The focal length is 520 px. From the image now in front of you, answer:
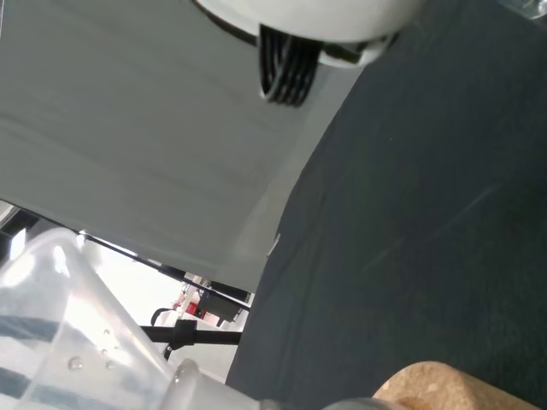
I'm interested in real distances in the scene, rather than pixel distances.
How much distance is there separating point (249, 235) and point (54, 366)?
2022 mm

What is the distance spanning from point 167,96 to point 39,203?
2.872 ft

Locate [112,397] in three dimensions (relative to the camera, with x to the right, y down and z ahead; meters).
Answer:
(-0.036, 0.042, 0.116)

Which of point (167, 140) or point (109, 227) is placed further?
point (109, 227)

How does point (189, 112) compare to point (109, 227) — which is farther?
point (109, 227)

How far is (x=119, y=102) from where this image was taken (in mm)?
1732

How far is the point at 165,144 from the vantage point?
72.73 inches

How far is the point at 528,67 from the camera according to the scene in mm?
244

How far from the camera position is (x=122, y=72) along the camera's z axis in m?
1.64

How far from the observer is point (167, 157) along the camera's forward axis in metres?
1.89

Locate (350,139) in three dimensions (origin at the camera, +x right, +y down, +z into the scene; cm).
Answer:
(8.6, -7.6, 59.9)

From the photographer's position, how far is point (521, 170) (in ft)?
0.68

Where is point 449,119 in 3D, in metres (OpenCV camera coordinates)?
(0.104, -0.052, 0.313)

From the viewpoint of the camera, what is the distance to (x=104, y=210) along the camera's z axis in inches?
84.98

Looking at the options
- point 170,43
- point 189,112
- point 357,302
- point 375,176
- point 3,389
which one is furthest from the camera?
point 189,112

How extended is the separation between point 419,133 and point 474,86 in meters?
0.06

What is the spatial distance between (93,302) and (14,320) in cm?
1.8

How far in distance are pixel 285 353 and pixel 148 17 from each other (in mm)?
1283

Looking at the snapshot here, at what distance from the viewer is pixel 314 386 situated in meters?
0.32

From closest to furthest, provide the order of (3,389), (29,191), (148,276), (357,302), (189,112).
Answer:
(3,389) → (357,302) → (189,112) → (29,191) → (148,276)

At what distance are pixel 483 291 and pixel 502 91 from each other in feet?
0.38

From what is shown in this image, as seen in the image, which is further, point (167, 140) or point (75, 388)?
point (167, 140)

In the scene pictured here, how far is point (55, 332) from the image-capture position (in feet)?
0.37
